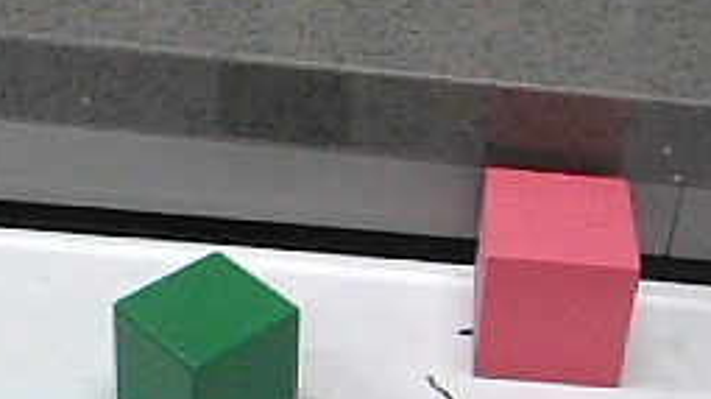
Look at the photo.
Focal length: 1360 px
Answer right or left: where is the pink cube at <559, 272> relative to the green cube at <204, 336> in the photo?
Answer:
right
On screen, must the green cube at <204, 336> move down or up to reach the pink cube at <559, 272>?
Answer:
up
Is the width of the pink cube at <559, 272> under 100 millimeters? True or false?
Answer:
true
